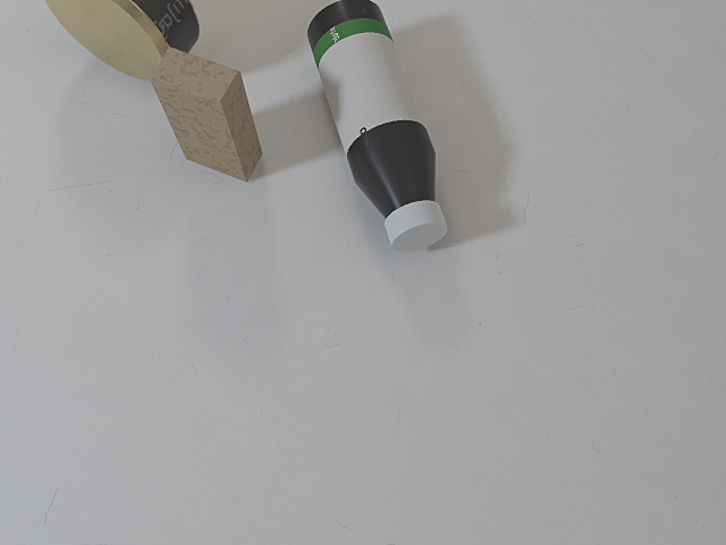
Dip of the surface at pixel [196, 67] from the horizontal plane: 0 degrees
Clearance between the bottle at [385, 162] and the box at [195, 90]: 43 mm
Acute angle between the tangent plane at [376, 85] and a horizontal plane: 2 degrees
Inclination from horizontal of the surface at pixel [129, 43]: 90 degrees
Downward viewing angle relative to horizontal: 67 degrees
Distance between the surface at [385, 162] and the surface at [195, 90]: 99 mm
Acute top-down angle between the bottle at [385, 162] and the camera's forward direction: 13 degrees
